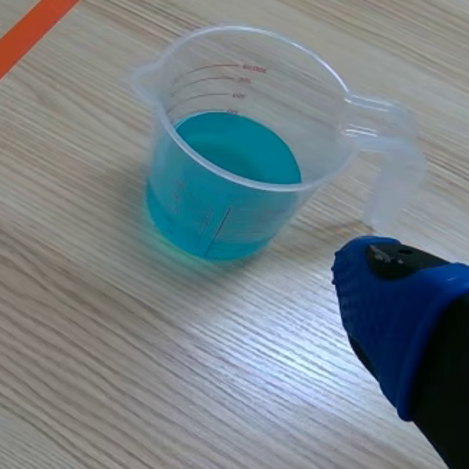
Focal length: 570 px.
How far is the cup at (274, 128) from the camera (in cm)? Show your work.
Actual size: about 9.0 cm
Opposite edges: (254, 28), (293, 216)
Apparent size = sqrt((293 - 254)^2 + (216 - 28)^2) = 192 px
Distance = focal length * actual size / apparent size = 570 * 9.0 / 192 = 26.7 cm
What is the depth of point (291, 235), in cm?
31.7
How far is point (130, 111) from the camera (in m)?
0.342
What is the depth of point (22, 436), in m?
0.256
